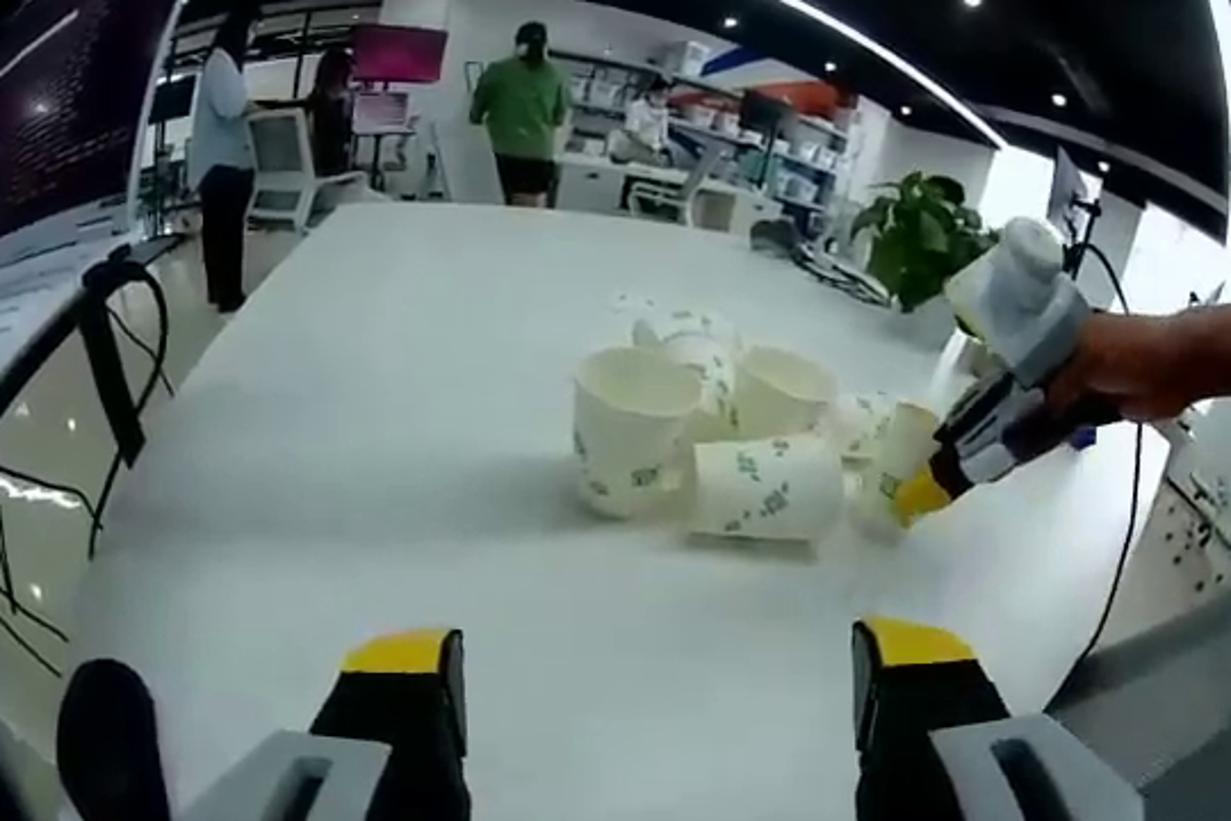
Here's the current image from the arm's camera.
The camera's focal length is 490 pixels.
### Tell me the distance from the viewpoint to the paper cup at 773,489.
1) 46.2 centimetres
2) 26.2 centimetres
2) 26.2 centimetres

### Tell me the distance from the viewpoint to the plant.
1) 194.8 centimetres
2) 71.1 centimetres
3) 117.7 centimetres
2) 71.1 centimetres

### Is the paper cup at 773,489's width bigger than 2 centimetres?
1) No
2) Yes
2) Yes

